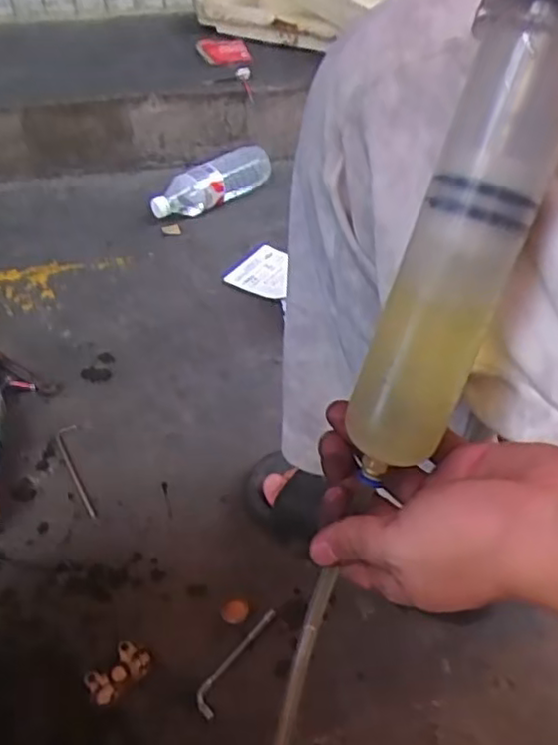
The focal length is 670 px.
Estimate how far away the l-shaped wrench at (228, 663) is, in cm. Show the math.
Edge pixels: (272, 609), (204, 718)
Physical span parallel to the image plane ~ 12.1 cm
Apparent span = sqrt((272 - 204)**2 + (718 - 609)**2) = 128 px
Distance = focal length * physical span / apparent span = 670 * 12.1 / 128 = 63.3 cm
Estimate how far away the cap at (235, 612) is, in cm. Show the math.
Edge pixels: (221, 611), (249, 611)
Physical span parallel to the image plane ~ 2.8 cm
Apparent span = 249 - 221 = 28 px
Distance = focal length * physical span / apparent span = 670 * 2.8 / 28 = 67.0 cm
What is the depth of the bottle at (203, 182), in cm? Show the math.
Edge pixels: (151, 212), (269, 158)
Physical span parallel to the image plane ~ 22.0 cm
Apparent span = sqrt((269 - 151)**2 + (212 - 158)**2) = 130 px
Distance = focal length * physical span / apparent span = 670 * 22.0 / 130 = 113.4 cm
